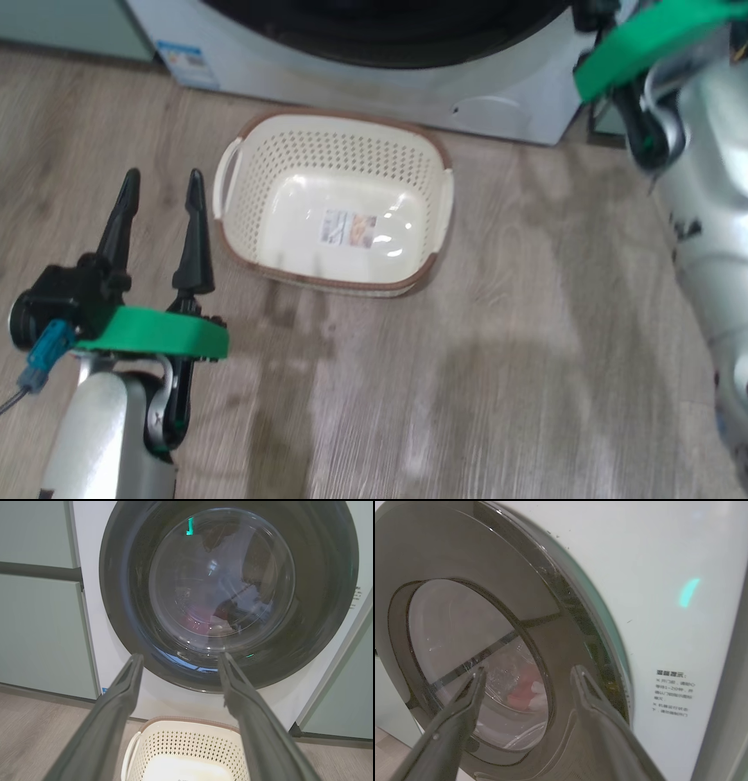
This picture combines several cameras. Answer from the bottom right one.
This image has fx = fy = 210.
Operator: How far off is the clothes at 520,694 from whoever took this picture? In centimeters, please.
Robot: approx. 31.3 centimeters
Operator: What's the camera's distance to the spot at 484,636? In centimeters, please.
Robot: approx. 29.2 centimeters
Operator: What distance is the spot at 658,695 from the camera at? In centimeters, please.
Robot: approx. 21.5 centimeters
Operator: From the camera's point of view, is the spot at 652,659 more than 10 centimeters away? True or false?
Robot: true
